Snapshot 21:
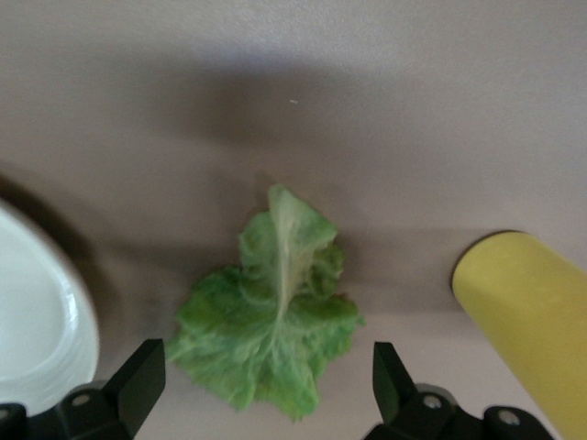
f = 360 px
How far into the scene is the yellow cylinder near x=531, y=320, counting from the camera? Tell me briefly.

Looks like 16.8 centimeters.

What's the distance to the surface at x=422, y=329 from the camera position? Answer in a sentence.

It's 24.8 centimeters away.

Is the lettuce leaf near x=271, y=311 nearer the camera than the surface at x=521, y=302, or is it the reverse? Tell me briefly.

Going with the surface at x=521, y=302.

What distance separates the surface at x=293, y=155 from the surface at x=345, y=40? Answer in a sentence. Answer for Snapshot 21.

I'd say 6.2 centimeters.

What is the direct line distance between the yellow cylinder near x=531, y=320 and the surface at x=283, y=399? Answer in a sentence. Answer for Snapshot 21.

The distance is about 16.2 centimeters.

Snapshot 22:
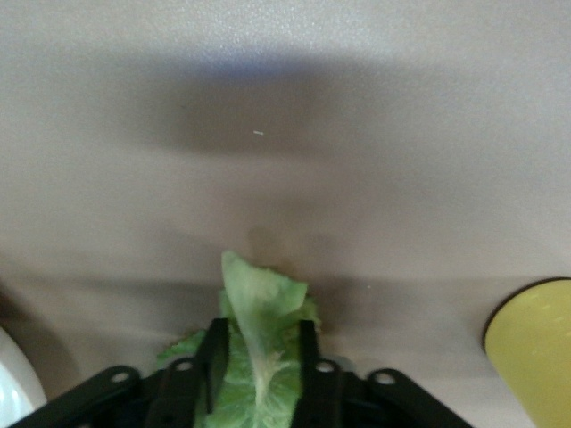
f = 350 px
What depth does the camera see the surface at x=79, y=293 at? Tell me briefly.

Maybe 16.3 centimeters.

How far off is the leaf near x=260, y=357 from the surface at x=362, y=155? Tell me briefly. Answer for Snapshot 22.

Looks like 9.8 centimeters.

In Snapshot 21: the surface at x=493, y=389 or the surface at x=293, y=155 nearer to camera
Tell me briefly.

The surface at x=293, y=155.

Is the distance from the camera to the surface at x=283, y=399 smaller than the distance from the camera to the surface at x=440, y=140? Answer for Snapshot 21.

nope

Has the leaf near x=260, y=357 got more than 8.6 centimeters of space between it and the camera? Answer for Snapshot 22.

yep

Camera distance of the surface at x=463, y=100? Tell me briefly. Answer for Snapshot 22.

Approximately 12.9 centimeters.

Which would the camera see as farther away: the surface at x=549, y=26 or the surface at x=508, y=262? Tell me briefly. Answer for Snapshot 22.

The surface at x=508, y=262, by depth.

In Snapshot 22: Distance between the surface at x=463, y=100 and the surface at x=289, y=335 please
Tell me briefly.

Somewhere around 12.1 centimeters.

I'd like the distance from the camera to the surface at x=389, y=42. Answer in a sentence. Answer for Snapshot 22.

I'd say 12.2 centimeters.

